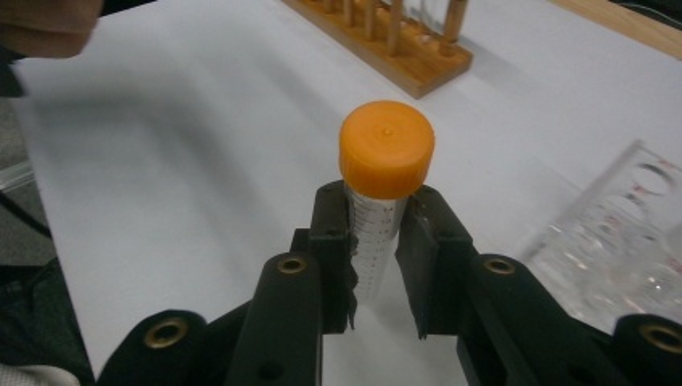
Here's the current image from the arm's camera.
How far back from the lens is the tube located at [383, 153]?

The tube located at [383, 153] sits about 59 millimeters away.

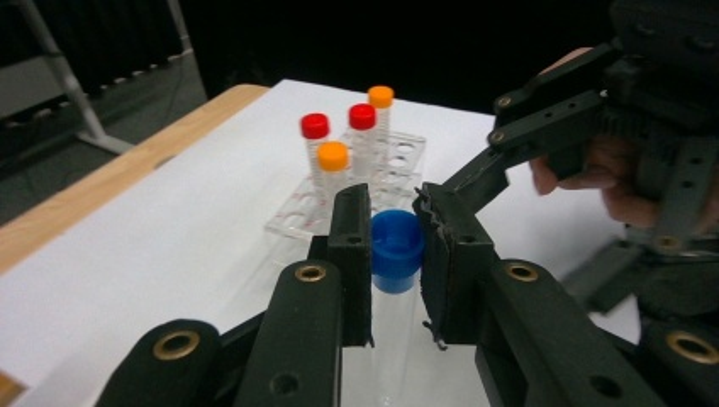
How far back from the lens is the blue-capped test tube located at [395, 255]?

The blue-capped test tube located at [395, 255] sits about 92 millimeters away.

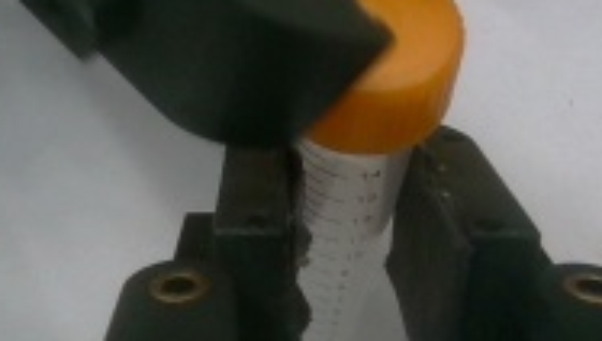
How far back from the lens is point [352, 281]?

Point [352, 281] sits about 111 millimeters away.

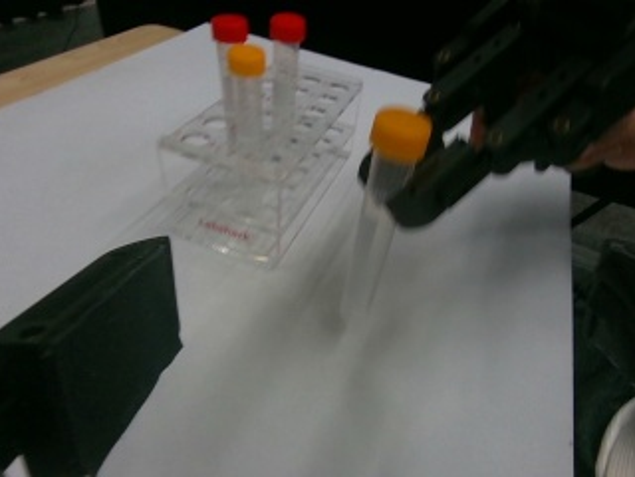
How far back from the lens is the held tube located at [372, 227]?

The held tube located at [372, 227] sits about 179 millimeters away.

